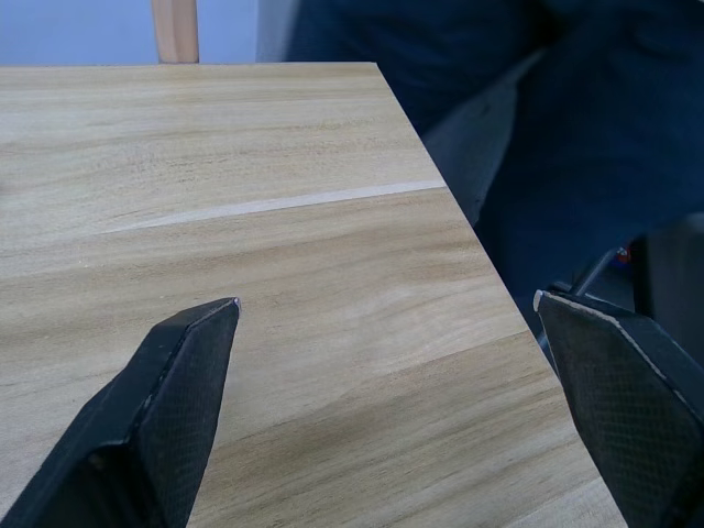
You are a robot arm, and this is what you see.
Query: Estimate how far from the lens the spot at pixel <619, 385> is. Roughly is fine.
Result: It's about 7 cm away.
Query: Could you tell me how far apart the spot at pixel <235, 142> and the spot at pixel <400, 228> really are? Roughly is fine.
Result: Around 9 cm, point to point.
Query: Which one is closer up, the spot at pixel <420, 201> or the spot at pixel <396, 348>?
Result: It looks like the spot at pixel <396, 348> is nearer.
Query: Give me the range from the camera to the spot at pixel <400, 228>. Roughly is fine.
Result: Its depth is about 19 cm.
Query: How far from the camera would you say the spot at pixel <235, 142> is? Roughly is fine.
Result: 21 cm, roughly.
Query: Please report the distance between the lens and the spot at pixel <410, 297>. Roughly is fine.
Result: Looks like 17 cm.
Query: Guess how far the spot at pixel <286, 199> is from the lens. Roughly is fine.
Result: It's roughly 19 cm from the lens.
